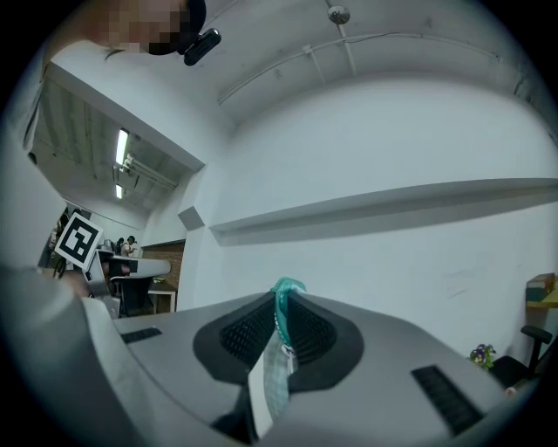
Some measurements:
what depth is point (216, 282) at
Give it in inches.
The camera is 41.8 in from point (216, 282).

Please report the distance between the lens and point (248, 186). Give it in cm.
Maybe 99.5 cm.

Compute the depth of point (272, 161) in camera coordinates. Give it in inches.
37.5 in from the camera.

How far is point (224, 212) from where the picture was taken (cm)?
It's 103.7 cm away.

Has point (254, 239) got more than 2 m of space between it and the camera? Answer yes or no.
no

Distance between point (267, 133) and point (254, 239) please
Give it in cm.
About 106.2 cm.

